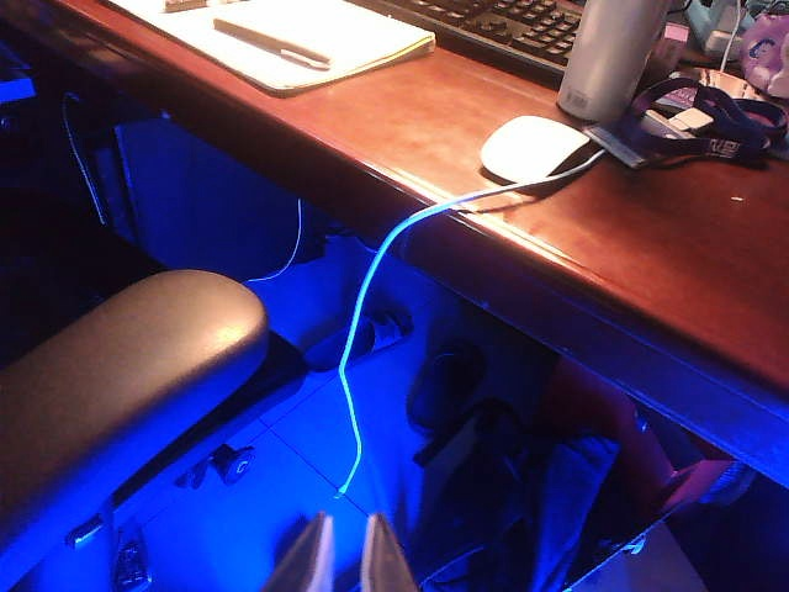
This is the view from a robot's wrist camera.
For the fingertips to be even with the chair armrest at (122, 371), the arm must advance eighteen centimetres.
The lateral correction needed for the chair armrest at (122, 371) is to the left.
